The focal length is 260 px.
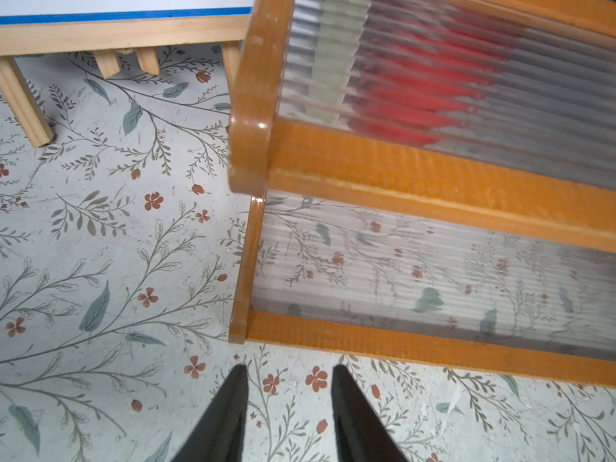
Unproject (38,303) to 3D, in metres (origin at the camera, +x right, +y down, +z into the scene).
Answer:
(-0.201, 0.051, 0.176)

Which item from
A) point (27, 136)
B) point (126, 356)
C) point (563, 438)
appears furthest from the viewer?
point (563, 438)

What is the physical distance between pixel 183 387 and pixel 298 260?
126 millimetres

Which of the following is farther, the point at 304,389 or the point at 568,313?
the point at 568,313

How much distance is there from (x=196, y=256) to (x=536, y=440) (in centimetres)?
31.4

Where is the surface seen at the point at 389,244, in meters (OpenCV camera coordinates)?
(0.078, 0.012, 0.259)

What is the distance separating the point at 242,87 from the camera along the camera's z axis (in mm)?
63

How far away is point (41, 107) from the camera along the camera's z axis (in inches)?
8.99

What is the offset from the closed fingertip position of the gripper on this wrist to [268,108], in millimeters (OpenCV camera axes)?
(-2, -78, -32)

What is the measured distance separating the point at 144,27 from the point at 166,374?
234 millimetres

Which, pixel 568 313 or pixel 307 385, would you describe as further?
pixel 568 313

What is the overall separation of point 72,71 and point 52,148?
3.56 inches

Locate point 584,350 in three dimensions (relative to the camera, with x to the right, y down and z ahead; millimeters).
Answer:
(260, 106, 267)

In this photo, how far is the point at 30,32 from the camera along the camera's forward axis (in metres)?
0.153

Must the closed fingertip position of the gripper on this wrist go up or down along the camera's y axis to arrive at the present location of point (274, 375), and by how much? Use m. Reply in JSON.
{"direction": "down", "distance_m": 0.054}

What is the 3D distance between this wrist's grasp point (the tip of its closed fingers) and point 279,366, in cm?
11.7

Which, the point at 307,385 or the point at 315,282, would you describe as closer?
the point at 307,385

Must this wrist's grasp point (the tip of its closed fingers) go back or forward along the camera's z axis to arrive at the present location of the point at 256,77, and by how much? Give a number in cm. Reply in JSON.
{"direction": "back", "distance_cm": 3.1}

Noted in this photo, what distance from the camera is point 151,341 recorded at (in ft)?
0.609

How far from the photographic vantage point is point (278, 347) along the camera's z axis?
204 millimetres

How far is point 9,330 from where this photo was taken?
0.548 ft

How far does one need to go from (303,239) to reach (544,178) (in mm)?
170

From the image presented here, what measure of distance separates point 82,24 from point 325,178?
8.36 inches

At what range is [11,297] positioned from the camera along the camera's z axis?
0.571 ft

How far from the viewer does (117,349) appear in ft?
0.586

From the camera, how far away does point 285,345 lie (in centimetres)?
19.1

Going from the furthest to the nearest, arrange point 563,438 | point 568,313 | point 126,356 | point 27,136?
1. point 568,313
2. point 563,438
3. point 27,136
4. point 126,356
